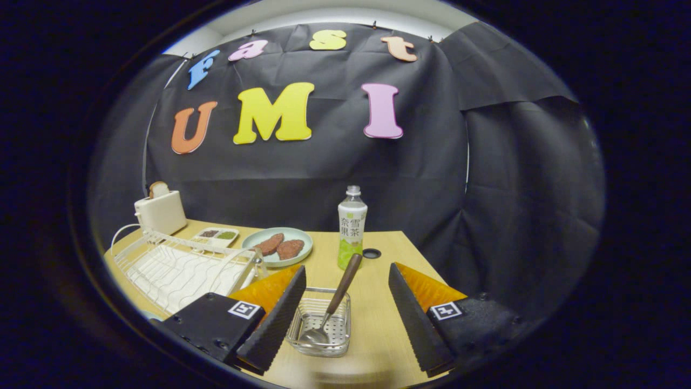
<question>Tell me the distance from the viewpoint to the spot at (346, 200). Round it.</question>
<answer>~13 in.</answer>
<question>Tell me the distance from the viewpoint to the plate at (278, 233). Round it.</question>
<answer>~20 in.</answer>
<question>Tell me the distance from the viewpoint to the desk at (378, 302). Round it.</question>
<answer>~10 in.</answer>
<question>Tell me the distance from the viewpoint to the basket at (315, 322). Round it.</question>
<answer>~8 in.</answer>
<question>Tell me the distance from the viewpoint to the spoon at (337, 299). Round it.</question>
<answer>~7 in.</answer>
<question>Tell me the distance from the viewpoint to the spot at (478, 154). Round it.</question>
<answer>~24 in.</answer>
